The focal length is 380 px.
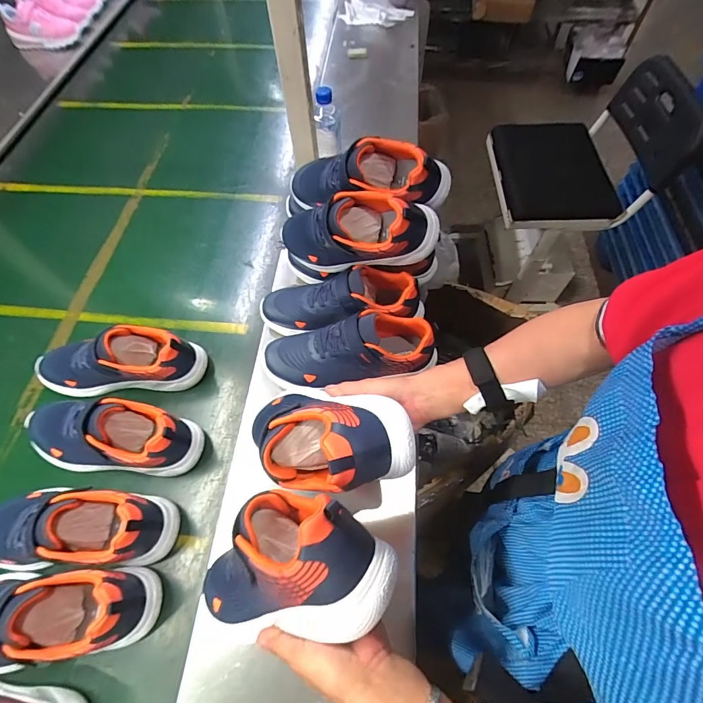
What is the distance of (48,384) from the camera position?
0.61 metres

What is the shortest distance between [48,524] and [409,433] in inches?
16.83

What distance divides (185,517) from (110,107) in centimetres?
103.0

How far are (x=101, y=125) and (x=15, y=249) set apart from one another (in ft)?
1.26

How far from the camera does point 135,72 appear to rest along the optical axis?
1.22m

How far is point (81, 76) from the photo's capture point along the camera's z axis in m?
1.11

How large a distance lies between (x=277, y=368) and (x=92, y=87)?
45.79 inches

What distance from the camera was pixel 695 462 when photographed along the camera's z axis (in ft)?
0.67

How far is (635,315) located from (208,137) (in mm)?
946

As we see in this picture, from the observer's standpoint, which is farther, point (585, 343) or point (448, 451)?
point (448, 451)

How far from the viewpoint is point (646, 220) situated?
1.19 meters

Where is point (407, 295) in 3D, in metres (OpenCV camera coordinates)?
(0.085, -0.085, 0.576)

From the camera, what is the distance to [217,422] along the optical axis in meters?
0.61

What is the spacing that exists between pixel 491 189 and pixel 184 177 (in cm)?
136.3

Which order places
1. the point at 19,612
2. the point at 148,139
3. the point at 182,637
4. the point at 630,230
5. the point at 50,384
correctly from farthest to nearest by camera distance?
the point at 630,230
the point at 148,139
the point at 50,384
the point at 182,637
the point at 19,612

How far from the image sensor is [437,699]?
0.28 meters

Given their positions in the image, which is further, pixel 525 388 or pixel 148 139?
pixel 148 139

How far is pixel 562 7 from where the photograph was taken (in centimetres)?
197.4

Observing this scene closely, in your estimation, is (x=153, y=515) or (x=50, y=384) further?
(x=50, y=384)

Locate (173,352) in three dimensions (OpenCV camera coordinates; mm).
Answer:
(-267, 2, 569)

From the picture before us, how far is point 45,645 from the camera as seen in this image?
42.0 cm

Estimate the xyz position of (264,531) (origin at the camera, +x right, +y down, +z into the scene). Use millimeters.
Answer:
(-83, 172, 362)

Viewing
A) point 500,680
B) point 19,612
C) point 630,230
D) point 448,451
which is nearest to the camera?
point 500,680
